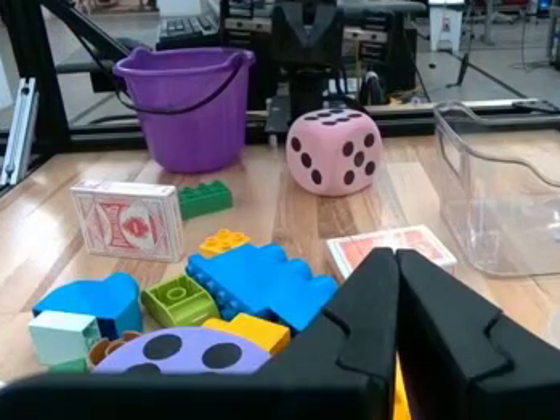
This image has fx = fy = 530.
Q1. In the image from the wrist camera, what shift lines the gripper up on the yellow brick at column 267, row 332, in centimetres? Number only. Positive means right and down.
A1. (-6.0, +14.3)

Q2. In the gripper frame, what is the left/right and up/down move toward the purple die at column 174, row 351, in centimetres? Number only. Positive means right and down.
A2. (-8.8, +9.6)

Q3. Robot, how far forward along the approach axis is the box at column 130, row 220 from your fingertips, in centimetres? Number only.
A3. 31.2

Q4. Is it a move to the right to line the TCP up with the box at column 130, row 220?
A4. no

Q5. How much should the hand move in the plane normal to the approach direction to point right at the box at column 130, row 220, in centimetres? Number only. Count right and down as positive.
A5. (-19.8, +13.4)

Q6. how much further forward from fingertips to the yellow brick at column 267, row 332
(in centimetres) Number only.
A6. 17.0

